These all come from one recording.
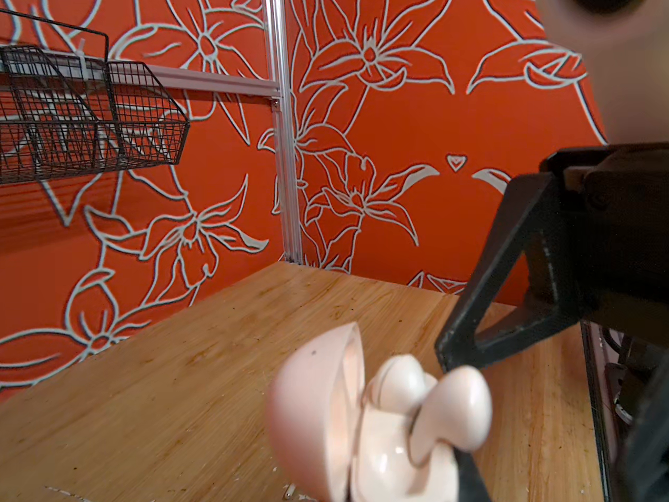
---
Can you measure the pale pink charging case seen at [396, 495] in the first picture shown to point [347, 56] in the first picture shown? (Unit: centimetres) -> ~86.3 centimeters
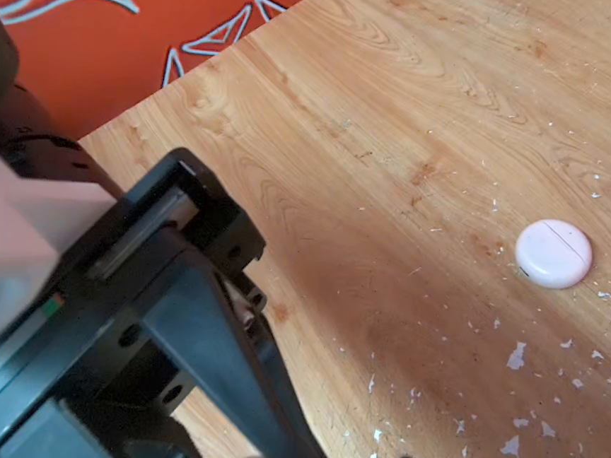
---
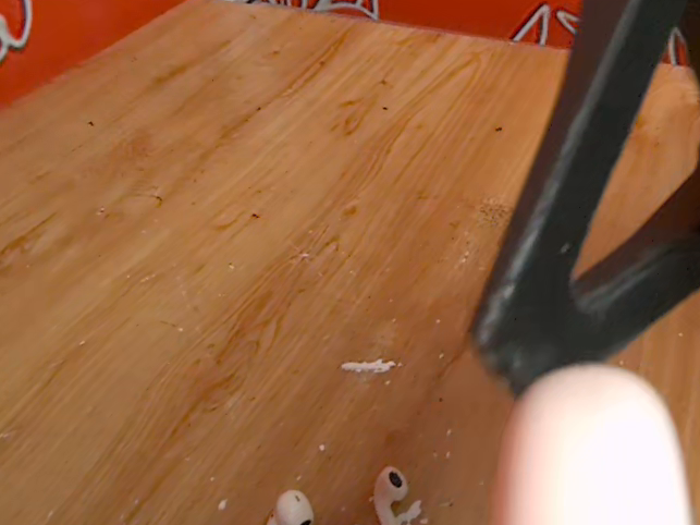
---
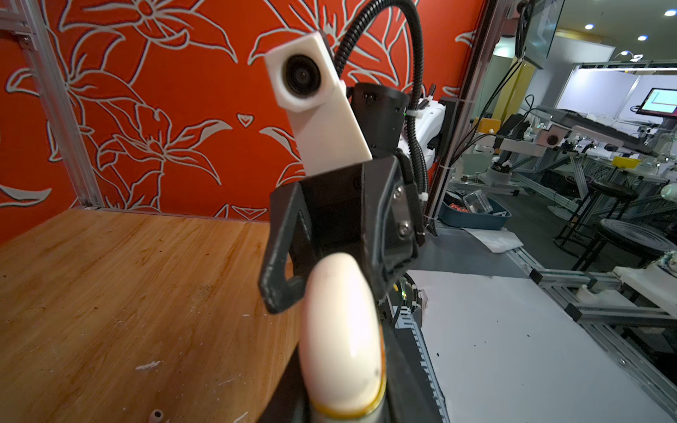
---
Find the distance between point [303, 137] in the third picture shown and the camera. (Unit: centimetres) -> ~61.0 centimeters
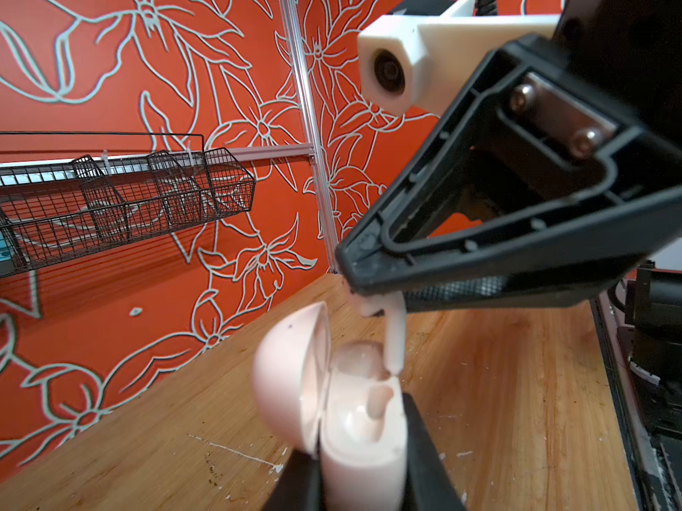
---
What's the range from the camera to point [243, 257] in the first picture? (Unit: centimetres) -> ~89.5 centimeters
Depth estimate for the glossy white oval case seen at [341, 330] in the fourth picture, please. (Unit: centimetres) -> ~6.4 centimeters
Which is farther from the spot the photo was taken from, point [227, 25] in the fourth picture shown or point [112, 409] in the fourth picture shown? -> point [227, 25] in the fourth picture shown
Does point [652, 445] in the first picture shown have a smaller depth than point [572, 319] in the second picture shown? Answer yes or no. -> yes
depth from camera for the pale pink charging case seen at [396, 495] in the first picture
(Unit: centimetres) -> ~6.6 centimeters
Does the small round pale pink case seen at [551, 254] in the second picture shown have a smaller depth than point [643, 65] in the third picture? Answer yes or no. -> no
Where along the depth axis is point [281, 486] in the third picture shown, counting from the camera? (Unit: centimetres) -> ~37.9 centimeters
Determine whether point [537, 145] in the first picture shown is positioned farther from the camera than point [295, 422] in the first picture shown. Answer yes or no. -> yes
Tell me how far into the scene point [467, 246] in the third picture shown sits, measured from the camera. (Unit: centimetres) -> ~47.7 centimeters
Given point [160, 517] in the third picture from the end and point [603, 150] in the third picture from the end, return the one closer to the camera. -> point [603, 150] in the third picture from the end
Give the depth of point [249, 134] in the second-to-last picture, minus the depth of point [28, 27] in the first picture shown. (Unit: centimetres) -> 14.0 centimeters
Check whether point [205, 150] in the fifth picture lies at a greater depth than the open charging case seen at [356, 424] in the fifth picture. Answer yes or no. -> yes
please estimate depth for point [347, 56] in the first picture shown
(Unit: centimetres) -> ~80.1 centimeters
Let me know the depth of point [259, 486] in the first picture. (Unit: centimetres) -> ~37.1 centimeters
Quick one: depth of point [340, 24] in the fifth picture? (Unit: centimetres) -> ~78.4 centimeters
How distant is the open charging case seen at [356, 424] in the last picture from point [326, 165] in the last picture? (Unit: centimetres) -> ~95.5 centimeters
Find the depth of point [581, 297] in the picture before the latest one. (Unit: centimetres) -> ~56.7 centimeters
